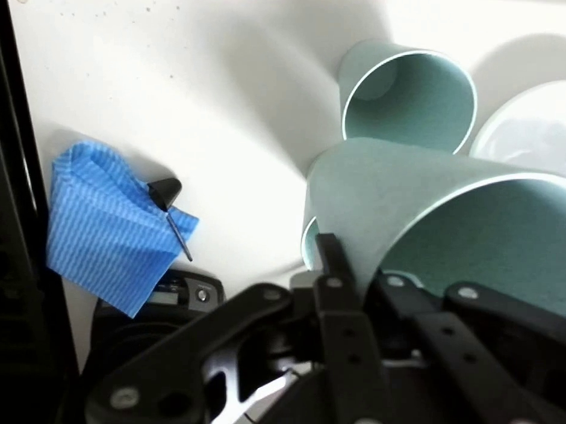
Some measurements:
What's the distance between the point at <64, 30> and the point at <425, 371> in centimetres? Tell me briefly.
It's about 41.3 centimeters.
Length of the straight line joining the held cup at <377, 186> and the white dish at <553, 132> in centimetres? Tell me briefly.
Around 34.5 centimeters, point to point.
I'd like the distance from the camera to the white dish at <553, 132>. In centimetres, please. Tell me briefly.
43.2 centimeters or so.
how far the point at <192, 51> from the point at <133, 238>
In centimetres, please. Tell me briefly.
The distance is about 20.7 centimeters.
As seen in the photo, which lies farther from the camera: the held cup at <377, 186> or the point at <518, 359>? Tell me briefly.
That's the held cup at <377, 186>.
Say the depth of the point at <192, 51>. In centimetres, please. Tell me briefly.
It's about 39.3 centimeters away.
